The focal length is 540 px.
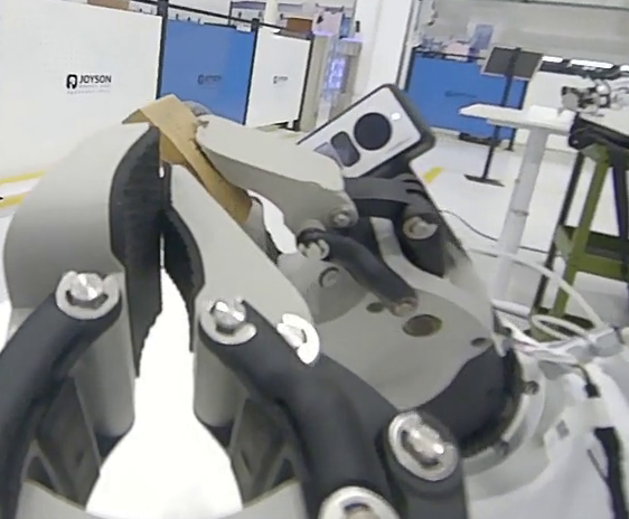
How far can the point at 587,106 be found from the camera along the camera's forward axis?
2316 millimetres

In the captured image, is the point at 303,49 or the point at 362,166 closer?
the point at 362,166

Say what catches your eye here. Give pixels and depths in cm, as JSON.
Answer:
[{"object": "key", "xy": [187, 144], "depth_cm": 14.8}]

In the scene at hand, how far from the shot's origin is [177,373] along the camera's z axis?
1.852ft

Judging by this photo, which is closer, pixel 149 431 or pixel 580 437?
pixel 580 437

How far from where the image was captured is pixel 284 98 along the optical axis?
522.4 cm

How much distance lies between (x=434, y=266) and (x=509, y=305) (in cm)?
231.8

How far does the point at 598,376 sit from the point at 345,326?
103mm

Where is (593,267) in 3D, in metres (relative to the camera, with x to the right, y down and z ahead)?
(0.795, 0.016, 1.768)

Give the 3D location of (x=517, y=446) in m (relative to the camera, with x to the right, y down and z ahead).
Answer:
(0.071, 0.066, 0.223)

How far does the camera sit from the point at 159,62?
3.354 meters

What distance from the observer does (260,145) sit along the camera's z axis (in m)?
0.158

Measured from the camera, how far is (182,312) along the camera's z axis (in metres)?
0.672

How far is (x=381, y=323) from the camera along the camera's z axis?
0.186 metres

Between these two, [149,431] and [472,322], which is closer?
[472,322]

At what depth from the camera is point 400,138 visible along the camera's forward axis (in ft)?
0.842

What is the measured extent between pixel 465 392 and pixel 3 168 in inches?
110.24

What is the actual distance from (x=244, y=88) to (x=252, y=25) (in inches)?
21.29
